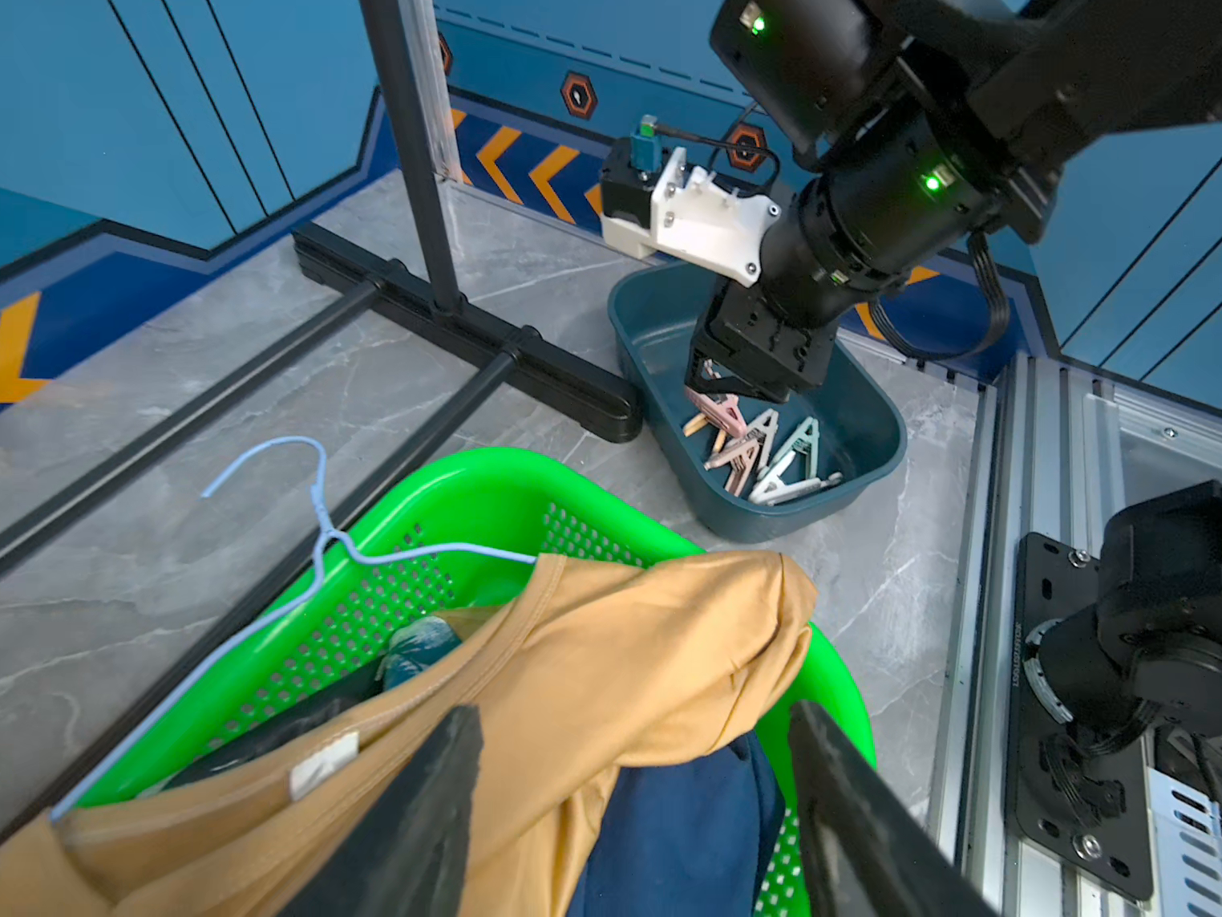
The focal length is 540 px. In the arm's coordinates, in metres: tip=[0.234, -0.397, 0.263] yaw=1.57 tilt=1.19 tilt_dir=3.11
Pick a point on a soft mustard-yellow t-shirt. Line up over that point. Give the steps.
Soft mustard-yellow t-shirt: at (637, 638)
Spot straight below the gripper: (610, 841)
Gap right in the image ≈ 0.008 m
Gap up in the image ≈ 0.065 m
Image right, in the arm's axes = (cos(yaw), sin(yaw)) = (cos(1.57), sin(1.57)) = (0.001, 1.000)
Image up, in the arm's axes = (-sin(yaw), cos(yaw)) = (-1.000, 0.001)
Move = gap right * image right + gap up * image up = 0.008 * (0.001, 1.000) + 0.065 * (-1.000, 0.001) = (-0.065, 0.008) m
New position = tip + move = (0.234, -0.397) + (-0.065, 0.008) = (0.169, -0.389) m
Length of the move = sqrt((-0.065)^2 + 0.008^2) = 0.065 m
Lined up to begin with (within 0.02 m)? 0.065 >= 0.02, so no
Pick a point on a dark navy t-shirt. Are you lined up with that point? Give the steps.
Dark navy t-shirt: at (677, 822)
Spot straight below the gripper: (610, 841)
Gap right in the image ≈ 0.026 m
Gap up in the image ≈ 0.006 m
Image right, in the arm's axes = (cos(yaw), sin(yaw)) = (cos(1.57), sin(1.57)) = (0.001, 1.000)
Image up, in the arm's axes = (-sin(yaw), cos(yaw)) = (-1.000, 0.001)
Move = gap right * image right + gap up * image up = 0.026 * (0.001, 1.000) + 0.006 * (-1.000, 0.001) = (-0.006, 0.026) m
New position = tip + move = (0.234, -0.397) + (-0.006, 0.026) = (0.228, -0.371) m
Length of the move = sqrt((-0.006)^2 + 0.026^2) = 0.027 m
Lined up (within 0.02 m)? 0.027 >= 0.02, so no
